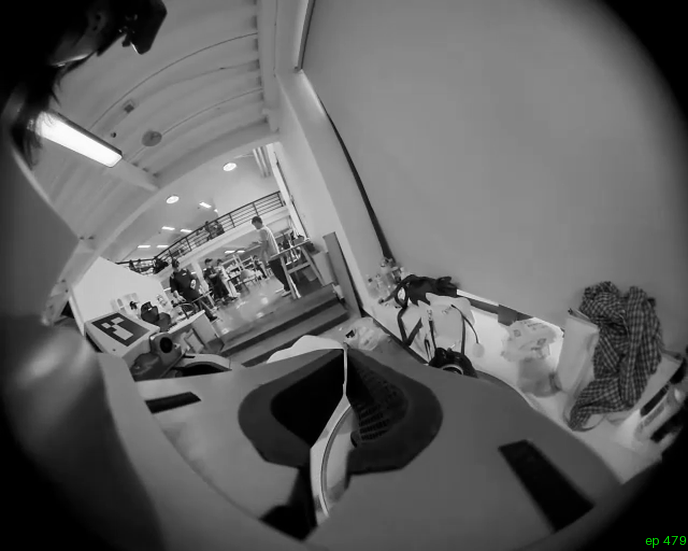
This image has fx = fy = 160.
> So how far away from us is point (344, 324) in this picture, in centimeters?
180.3 cm
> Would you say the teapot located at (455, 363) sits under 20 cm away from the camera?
no
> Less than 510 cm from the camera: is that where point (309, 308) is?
yes
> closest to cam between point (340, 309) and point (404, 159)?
point (404, 159)
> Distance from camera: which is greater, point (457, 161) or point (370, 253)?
point (370, 253)
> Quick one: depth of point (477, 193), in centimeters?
43.0 cm
